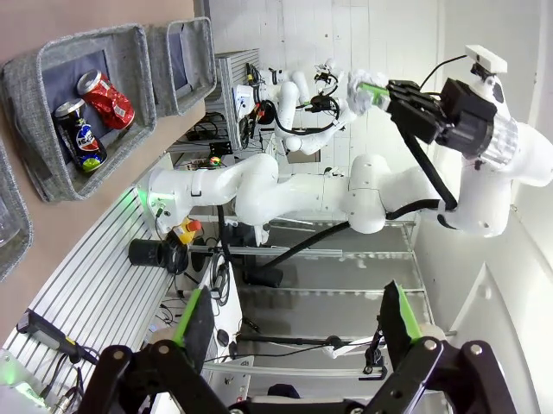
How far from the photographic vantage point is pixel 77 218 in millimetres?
450

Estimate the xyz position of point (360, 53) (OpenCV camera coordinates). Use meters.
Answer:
(0.856, -1.701, 2.968)

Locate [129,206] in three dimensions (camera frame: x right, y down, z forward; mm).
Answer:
(-436, -16, 830)

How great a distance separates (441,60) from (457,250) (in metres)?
2.010

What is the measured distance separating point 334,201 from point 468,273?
2.319 metres

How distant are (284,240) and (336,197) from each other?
9.861 feet

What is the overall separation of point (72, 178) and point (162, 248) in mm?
484

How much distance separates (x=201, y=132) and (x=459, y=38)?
99.07 inches

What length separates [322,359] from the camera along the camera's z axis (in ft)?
8.640

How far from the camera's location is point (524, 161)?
339 millimetres

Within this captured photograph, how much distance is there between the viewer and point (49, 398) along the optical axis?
41.5 cm

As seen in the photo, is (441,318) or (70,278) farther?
(441,318)

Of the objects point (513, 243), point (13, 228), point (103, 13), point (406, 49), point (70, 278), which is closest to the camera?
point (13, 228)

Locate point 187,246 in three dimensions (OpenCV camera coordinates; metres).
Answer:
(-0.354, 0.129, 1.145)

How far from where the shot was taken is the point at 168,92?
2.023ft

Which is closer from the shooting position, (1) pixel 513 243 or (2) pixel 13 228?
(2) pixel 13 228

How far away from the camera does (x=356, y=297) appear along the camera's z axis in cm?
336.6

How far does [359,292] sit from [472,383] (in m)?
3.540

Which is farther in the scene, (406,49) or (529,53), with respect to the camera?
(406,49)

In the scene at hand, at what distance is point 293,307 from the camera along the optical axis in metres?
3.280

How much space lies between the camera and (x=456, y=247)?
2696 millimetres

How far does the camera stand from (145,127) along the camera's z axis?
0.567m

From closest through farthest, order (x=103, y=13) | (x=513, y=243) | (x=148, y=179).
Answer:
(x=103, y=13) → (x=148, y=179) → (x=513, y=243)
